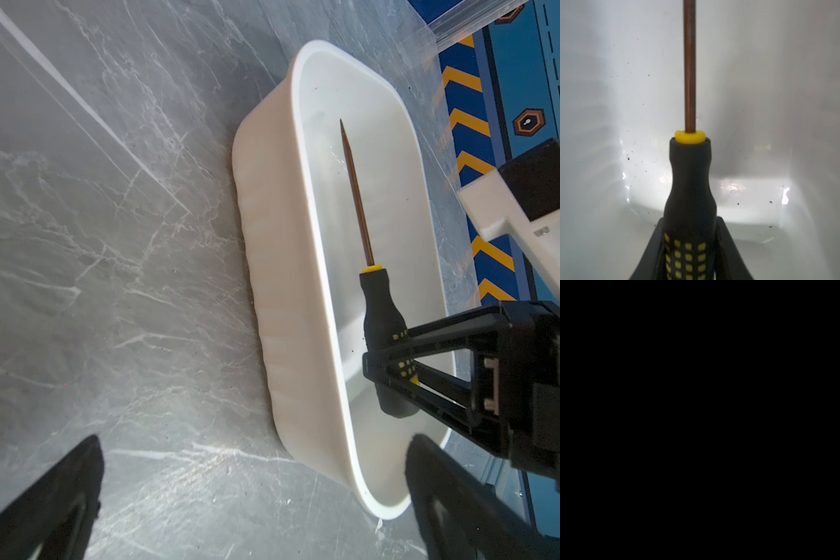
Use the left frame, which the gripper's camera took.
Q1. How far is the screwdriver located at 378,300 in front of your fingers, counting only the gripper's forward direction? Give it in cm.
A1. In the pointing direction, the distance still to close between the jaws and the screwdriver located at 378,300 is 12.1 cm.

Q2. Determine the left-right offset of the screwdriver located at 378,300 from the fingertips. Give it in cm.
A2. To line the gripper up with the screwdriver located at 378,300, it needs to move 8.2 cm to the right.

